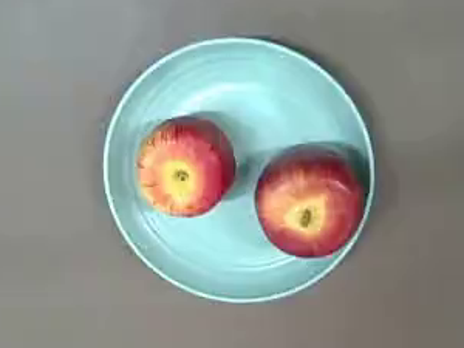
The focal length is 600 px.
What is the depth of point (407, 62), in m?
0.433
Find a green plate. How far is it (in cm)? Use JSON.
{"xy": [272, 99], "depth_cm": 43.9}
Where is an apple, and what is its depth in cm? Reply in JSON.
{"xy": [186, 164], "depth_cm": 40.0}
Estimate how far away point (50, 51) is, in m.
0.444
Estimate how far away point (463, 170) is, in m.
0.457
